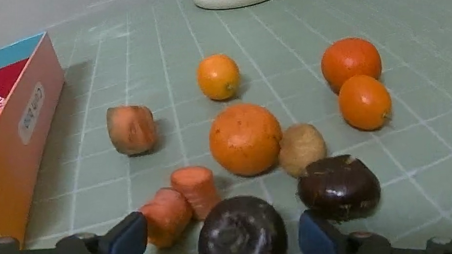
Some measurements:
Taking the tan fruit at x=302, y=147 as reference, the open colourful box at x=5, y=163 appears on the left side in the photo.
The tan fruit at x=302, y=147 reaches the biggest at x=244, y=138 after moving, by the camera's directions, 3 centimetres to the left, 0 centimetres up and 0 centimetres forward.
